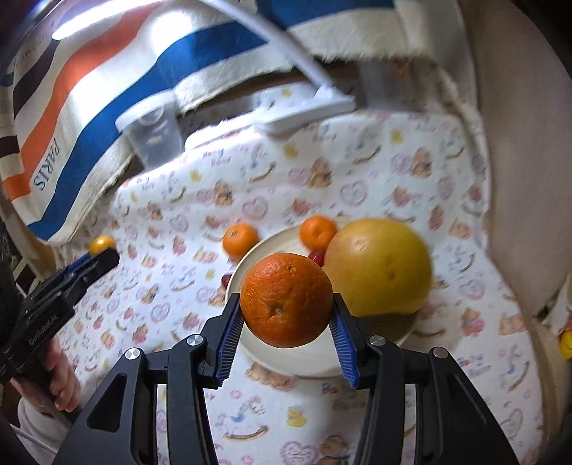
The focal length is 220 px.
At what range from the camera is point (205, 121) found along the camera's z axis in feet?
1.08

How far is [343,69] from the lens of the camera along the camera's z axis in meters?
0.27

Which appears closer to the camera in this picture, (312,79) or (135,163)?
(312,79)

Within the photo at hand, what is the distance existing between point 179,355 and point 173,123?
1.076ft

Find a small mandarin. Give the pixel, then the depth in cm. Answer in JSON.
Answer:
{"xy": [316, 233], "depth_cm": 24.3}

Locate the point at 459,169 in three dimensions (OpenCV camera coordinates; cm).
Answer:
(23.3, -9.6, 21.4)

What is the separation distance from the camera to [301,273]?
10.2 cm

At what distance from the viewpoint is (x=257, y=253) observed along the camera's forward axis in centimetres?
26.5

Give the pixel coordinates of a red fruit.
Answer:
[317,256]

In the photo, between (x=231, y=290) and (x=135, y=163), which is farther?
(x=135, y=163)

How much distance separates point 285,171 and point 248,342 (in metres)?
0.20

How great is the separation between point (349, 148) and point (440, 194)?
0.13m

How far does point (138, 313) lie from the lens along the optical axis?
0.842 ft

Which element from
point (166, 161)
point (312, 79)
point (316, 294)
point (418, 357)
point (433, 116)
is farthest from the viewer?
point (166, 161)

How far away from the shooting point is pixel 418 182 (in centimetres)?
22.7

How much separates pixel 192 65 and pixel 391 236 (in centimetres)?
31.2

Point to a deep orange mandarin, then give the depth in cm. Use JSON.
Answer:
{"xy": [286, 299], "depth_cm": 9.6}

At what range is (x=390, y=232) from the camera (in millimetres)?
140

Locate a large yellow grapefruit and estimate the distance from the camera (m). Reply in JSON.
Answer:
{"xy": [379, 267], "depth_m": 0.131}

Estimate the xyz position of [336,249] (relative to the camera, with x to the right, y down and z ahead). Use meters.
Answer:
(0.037, 0.006, 0.159)

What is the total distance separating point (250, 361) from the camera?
0.18 meters
